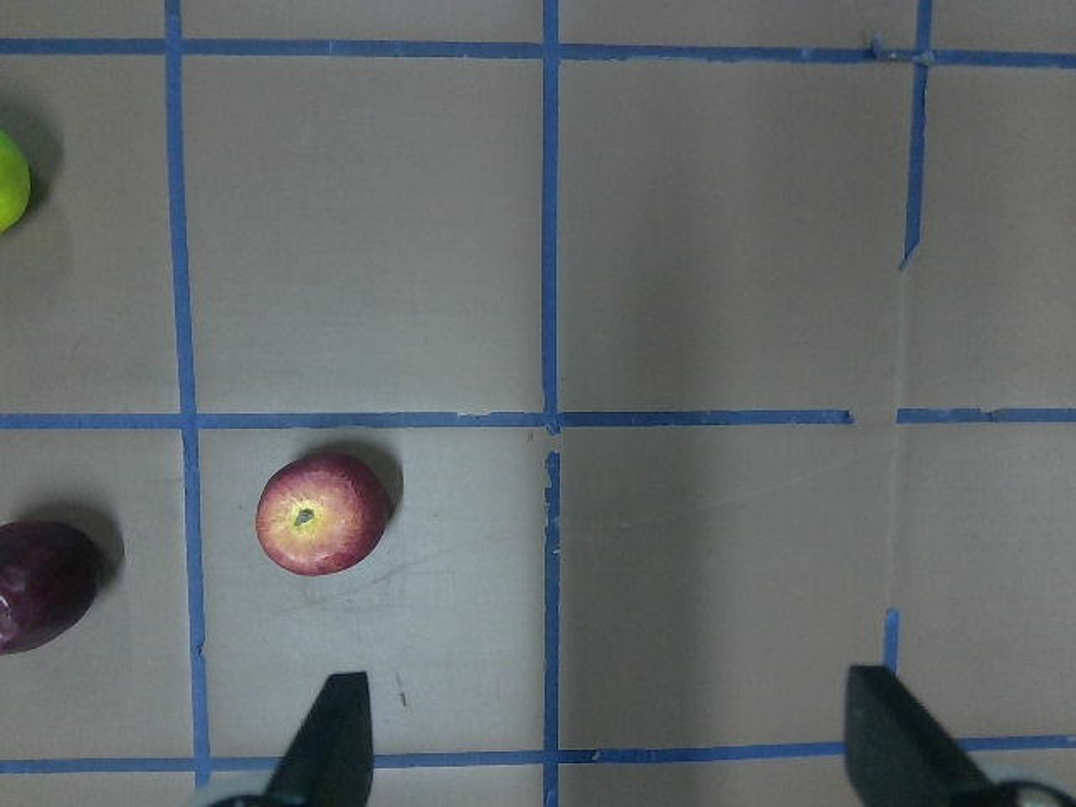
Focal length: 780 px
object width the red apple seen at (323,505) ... 78 millimetres
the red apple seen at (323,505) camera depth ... 460 millimetres
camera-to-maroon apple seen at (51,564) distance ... 467 millimetres
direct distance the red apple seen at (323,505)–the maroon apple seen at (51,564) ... 170 millimetres
